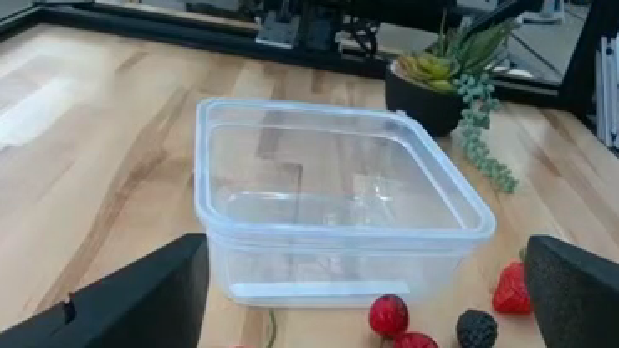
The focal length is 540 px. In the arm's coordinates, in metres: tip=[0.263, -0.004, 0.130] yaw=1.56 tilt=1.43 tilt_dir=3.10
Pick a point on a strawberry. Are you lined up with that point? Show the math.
Strawberry: at (511, 300)
Where the gripper would land, going straight down: below the picture
Error right in the picture ≈ 0.138 m
Error up in the picture ≈ 0.176 m
Picture right, in the arm's axes = (cos(yaw), sin(yaw)) = (cos(1.56), sin(1.56)) = (0.011, 1.000)
Picture up, in the arm's axes = (-sin(yaw), cos(yaw)) = (-1.000, 0.011)
Move = error right × picture right + error up × picture up = 0.138 × (0.011, 1.000) + 0.176 × (-1.000, 0.011) = (-0.174, 0.140) m
New position = tip + move = (0.263, -0.004) + (-0.174, 0.140) = (0.089, 0.136) m
Length of the move = √((-0.174)² + 0.140²) = 0.223 m
Lined up (within 0.02 m)? 0.223 ≥ 0.02, so no
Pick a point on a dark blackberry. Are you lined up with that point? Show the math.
Dark blackberry: at (477, 327)
Where the gripper would land, going straight down: below the picture
Error right in the picture ≈ 0.103 m
Error up in the picture ≈ 0.137 m
Picture right, in the arm's axes = (cos(yaw), sin(yaw)) = (cos(1.56), sin(1.56)) = (0.011, 1.000)
Picture up, in the arm's axes = (-sin(yaw), cos(yaw)) = (-1.000, 0.011)
Move = error right × picture right + error up × picture up = 0.103 × (0.011, 1.000) + 0.137 × (-1.000, 0.011) = (-0.136, 0.105) m
New position = tip + move = (0.263, -0.004) + (-0.136, 0.105) = (0.127, 0.101) m
Length of the move = √((-0.136)² + 0.105²) = 0.172 m
Lined up (within 0.02 m)? 0.172 ≥ 0.02, so no
